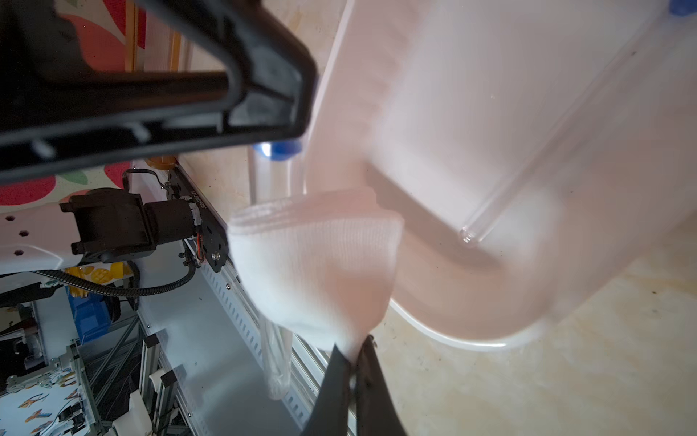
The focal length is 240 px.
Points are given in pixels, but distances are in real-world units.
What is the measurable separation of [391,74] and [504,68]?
7.4 centimetres

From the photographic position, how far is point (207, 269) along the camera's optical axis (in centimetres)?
42.7

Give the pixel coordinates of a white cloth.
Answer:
(317, 264)

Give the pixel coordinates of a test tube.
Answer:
(277, 181)

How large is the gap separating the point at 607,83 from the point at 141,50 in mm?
649

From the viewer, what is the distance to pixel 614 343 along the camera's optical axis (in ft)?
0.465

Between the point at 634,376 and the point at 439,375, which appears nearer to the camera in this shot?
the point at 634,376

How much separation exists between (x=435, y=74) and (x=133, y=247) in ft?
1.324

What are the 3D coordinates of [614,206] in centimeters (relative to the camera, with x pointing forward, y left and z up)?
(13.1, -14.2, 0.2)

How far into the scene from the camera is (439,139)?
176 millimetres

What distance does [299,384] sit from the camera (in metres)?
0.324

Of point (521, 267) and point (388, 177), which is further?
point (388, 177)

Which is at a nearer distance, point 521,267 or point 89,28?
point 521,267

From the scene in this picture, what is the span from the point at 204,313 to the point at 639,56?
0.595 metres

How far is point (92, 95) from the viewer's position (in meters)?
0.044

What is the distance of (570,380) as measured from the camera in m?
0.156

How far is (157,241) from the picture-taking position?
355mm

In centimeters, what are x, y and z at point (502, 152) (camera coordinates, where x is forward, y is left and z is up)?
(15.6, -9.7, 3.5)

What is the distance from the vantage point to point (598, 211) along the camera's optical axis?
0.135 meters
